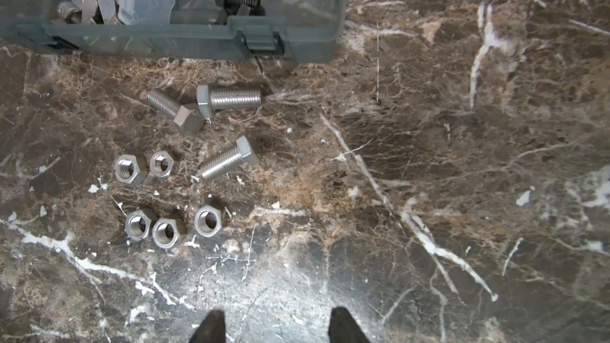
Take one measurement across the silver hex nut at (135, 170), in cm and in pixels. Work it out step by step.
Actual span ≈ 2.9 cm
Edges: (114, 166), (147, 173)
Apparent span = √((147 - 114)² + (173 - 166)²) = 34 px
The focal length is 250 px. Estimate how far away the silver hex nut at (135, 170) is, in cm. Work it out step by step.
Distance = focal length · actual span / apparent span = 250 · 2.9 / 34 = 21.3 cm
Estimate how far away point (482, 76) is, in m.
0.180
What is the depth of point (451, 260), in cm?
18.1
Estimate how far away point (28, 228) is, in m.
0.254
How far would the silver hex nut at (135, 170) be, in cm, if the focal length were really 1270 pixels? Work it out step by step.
Distance = focal length · actual span / apparent span = 1270 · 2.9 / 34 = 108.3 cm
